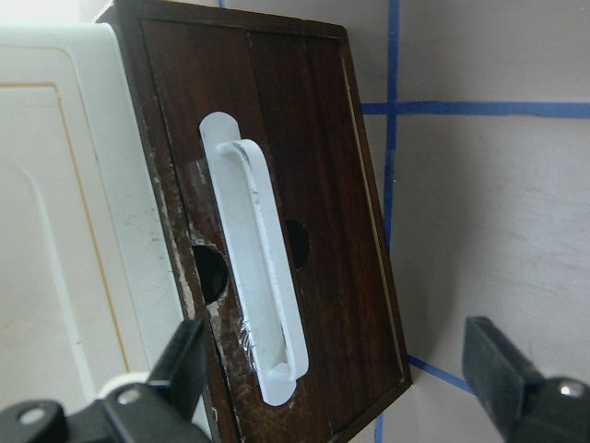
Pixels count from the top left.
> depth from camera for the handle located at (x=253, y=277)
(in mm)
approximately 286 mm
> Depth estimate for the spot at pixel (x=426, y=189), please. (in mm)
approximately 360 mm
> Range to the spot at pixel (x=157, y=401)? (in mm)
approximately 97 mm
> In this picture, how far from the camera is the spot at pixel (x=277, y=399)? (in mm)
approximately 297 mm
